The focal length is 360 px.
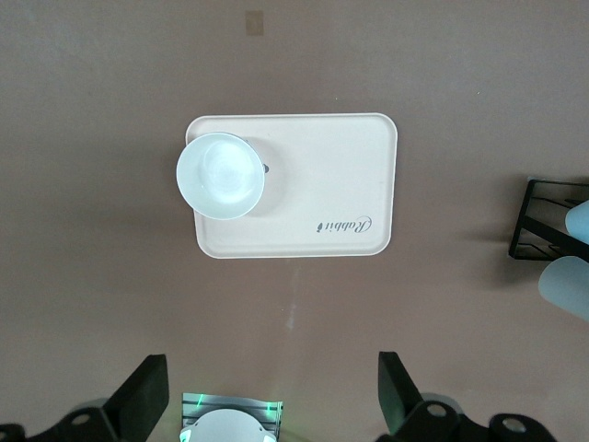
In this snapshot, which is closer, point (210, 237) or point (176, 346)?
point (210, 237)

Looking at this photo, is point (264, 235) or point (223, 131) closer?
point (223, 131)

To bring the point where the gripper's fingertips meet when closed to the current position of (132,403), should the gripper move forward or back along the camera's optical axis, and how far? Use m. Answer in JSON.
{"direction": "back", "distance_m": 0.046}

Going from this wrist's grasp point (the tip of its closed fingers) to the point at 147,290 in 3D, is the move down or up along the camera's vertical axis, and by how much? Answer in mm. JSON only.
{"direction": "down", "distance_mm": 49}

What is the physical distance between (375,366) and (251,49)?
1.867 feet

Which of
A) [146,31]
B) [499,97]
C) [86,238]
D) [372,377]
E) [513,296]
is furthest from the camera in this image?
[372,377]

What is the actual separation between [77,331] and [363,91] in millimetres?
627

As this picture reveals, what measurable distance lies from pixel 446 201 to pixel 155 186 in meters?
0.452

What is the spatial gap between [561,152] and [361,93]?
32.0 cm

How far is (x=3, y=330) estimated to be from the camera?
626mm

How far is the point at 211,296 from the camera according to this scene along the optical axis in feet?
1.996

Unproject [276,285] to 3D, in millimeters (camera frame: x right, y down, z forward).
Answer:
(-35, 103, 603)

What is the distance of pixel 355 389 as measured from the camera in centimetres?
67.5

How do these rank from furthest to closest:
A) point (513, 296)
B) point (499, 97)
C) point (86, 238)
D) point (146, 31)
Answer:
1. point (513, 296)
2. point (86, 238)
3. point (499, 97)
4. point (146, 31)

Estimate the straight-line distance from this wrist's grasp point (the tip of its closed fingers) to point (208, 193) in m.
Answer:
0.396

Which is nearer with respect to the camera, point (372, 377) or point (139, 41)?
point (139, 41)

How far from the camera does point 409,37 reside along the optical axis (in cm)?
48.3

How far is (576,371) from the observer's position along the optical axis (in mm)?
666

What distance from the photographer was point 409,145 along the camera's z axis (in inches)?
20.87

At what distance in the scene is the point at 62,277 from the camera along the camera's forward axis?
23.39 inches

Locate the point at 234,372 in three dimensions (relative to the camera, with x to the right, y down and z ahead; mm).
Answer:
(-117, 274, 660)

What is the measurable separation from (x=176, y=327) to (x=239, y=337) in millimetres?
113

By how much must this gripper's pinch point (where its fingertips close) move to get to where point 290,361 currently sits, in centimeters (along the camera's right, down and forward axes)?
(-0.3, 18.8, 48.8)

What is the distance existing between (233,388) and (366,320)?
0.284 metres

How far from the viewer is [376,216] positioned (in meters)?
0.564

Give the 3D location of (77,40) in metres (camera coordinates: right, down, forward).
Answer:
(-0.299, -0.252, 0.481)

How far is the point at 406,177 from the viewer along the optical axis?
54.6 cm
